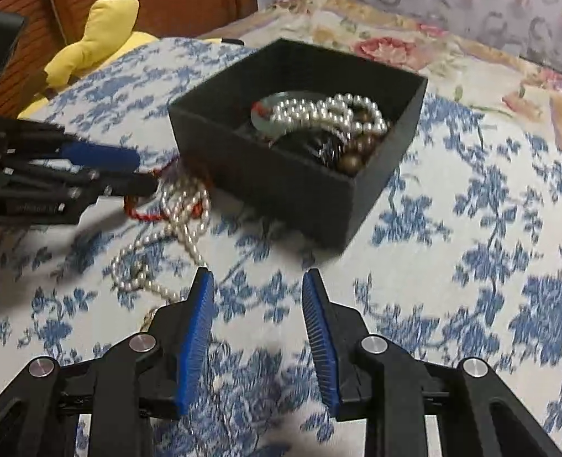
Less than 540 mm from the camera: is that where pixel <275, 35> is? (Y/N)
N.
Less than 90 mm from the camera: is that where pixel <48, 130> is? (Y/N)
N.
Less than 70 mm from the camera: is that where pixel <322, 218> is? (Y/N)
N.
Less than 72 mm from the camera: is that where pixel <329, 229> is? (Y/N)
N.
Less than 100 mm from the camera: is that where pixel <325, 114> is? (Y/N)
N.
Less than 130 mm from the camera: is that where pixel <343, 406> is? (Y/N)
Y.
